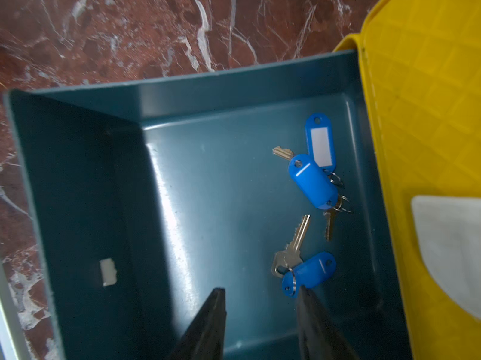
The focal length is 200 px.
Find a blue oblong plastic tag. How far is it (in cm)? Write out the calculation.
Position in the image: (318, 124)
Endpoints: (307, 144), (332, 141)
Apparent size = sqrt((332 - 307)^2 + (144 - 141)^2) = 25 px
Real size: about 2.1 cm
Depth = focal length * real size / apparent size = 200 * 2.1 / 25 = 16.8 cm
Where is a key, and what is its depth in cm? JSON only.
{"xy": [286, 259], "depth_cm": 16.6}
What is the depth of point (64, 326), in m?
0.090
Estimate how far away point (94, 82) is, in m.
0.203
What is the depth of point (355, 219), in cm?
17.3
